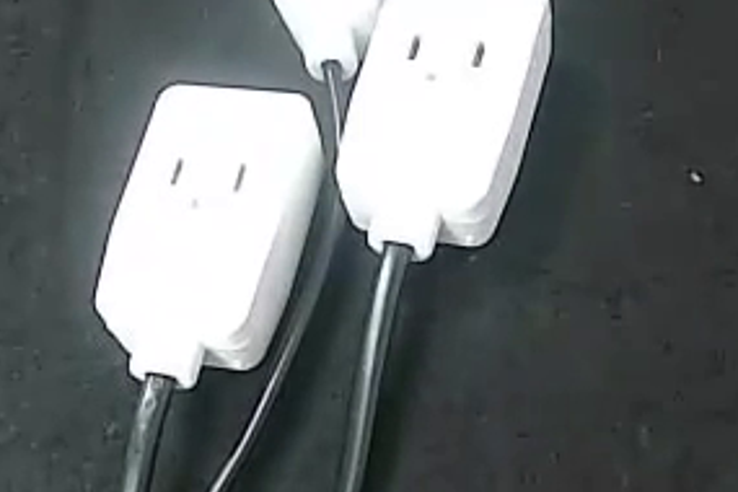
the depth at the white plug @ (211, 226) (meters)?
Roughly 0.201 m.

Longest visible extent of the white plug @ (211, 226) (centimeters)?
Roughly 5.3 cm.

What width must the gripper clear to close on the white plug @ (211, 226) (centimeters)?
Roughly 3.2 cm.

